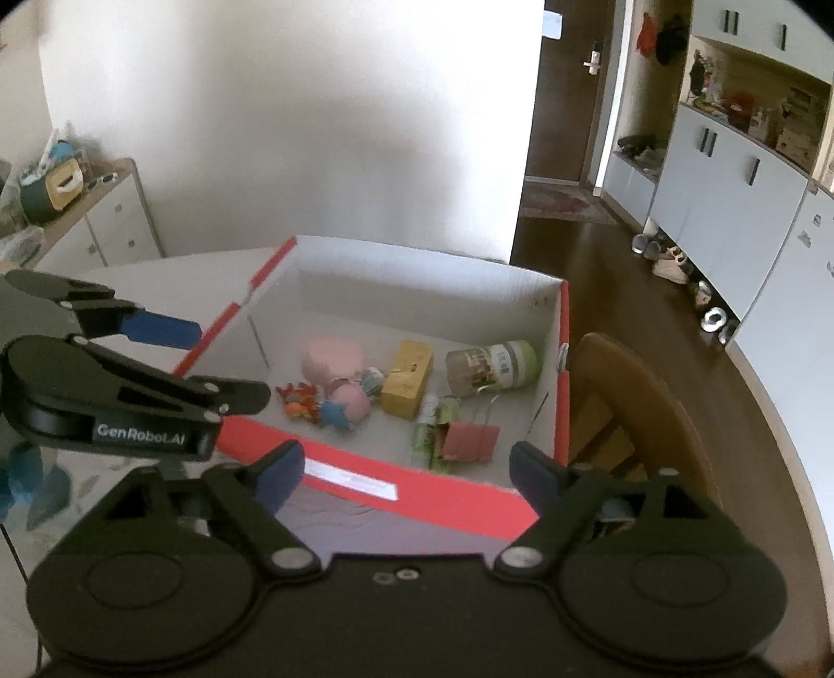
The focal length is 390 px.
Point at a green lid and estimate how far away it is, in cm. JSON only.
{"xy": [528, 361], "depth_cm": 35.1}
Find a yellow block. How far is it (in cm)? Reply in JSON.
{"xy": [409, 378], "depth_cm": 34.6}
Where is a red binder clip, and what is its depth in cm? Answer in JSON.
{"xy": [466, 440], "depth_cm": 30.6}
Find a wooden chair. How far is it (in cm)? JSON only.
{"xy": [640, 406], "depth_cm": 36.5}
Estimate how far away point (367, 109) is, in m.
0.944
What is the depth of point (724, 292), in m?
1.434
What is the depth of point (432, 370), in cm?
39.1
